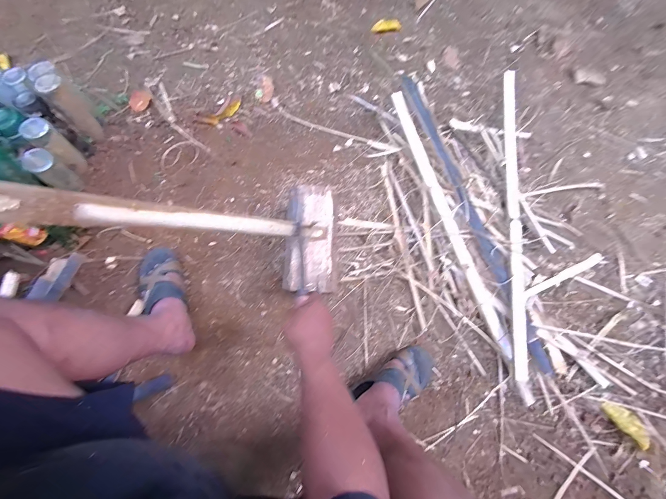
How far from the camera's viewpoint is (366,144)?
0.931 metres

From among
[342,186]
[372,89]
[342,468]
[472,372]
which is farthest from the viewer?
[372,89]

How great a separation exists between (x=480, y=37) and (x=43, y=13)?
159.4 cm

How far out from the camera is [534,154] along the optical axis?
0.933m

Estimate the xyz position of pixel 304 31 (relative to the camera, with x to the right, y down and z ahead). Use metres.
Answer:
(-0.102, -0.781, 1.076)

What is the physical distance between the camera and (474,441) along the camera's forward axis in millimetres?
723

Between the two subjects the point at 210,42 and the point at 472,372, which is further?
the point at 210,42

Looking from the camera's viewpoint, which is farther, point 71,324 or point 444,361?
point 444,361

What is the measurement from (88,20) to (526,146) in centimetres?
156.6

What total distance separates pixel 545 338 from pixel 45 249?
131.2 centimetres

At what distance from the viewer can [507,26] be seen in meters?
1.091

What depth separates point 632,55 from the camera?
1.066 metres

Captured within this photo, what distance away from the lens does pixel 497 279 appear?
79.0cm

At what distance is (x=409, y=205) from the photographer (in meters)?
0.868

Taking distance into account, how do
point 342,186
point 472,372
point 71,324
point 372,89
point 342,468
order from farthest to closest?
1. point 372,89
2. point 342,186
3. point 472,372
4. point 71,324
5. point 342,468

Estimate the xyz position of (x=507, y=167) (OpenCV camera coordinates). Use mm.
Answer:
(496, -234, 855)

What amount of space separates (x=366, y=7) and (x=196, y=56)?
25.32 inches

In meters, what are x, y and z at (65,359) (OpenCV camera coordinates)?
(-0.395, 0.163, 0.444)

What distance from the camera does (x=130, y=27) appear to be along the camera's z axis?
107.6 cm

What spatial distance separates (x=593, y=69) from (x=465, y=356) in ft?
3.595

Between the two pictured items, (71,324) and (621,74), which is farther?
(621,74)

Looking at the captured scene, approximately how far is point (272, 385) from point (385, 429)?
0.303 meters

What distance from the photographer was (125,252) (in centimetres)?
79.6
